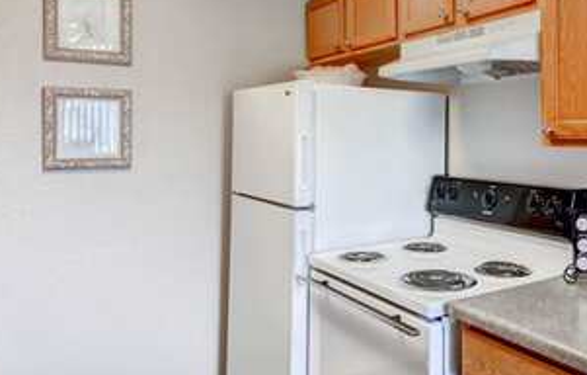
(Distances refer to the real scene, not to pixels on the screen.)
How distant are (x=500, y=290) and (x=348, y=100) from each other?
99 centimetres

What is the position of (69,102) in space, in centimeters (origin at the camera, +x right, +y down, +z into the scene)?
(-90, -37, 258)

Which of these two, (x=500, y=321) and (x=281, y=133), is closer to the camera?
(x=500, y=321)

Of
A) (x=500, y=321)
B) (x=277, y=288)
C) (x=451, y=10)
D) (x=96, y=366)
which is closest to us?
(x=500, y=321)

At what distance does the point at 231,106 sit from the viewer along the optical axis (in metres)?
2.84

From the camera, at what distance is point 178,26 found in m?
2.74

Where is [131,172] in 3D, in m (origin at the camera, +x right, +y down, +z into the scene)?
(-0.68, -0.08, 2.71)

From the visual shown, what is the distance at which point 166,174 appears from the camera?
2765 millimetres

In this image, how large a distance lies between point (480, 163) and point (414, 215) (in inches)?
14.7

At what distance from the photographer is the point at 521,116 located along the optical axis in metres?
2.02

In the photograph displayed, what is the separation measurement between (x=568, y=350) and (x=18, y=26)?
2377 mm

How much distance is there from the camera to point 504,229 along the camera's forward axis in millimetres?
2087

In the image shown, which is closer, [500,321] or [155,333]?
[500,321]

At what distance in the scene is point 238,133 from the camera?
2.66 metres

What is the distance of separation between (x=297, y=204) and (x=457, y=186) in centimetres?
68

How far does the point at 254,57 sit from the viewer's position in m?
2.89

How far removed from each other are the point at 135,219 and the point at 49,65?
734 mm

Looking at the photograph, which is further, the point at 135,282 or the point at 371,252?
the point at 135,282

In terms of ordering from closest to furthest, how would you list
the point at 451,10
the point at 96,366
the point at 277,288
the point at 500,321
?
the point at 500,321 → the point at 451,10 → the point at 277,288 → the point at 96,366

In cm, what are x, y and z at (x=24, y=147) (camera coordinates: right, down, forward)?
(-104, -18, 256)

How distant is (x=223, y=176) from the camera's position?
2.86 m

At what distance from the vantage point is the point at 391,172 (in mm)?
2343

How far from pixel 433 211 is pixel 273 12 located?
1.33 m
